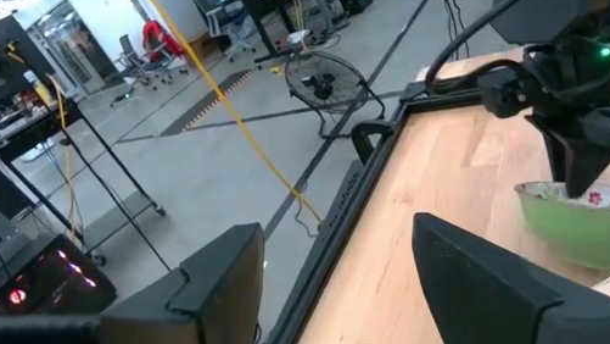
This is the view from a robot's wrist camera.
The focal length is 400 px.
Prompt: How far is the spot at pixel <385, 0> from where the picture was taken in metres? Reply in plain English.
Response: It's 4.66 meters away.

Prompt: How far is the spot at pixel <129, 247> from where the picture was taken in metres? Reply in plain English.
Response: It's 2.55 meters away.

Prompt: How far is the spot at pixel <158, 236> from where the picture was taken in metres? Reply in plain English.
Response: It's 2.50 meters away.

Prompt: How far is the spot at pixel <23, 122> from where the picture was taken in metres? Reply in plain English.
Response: It's 2.10 meters away.

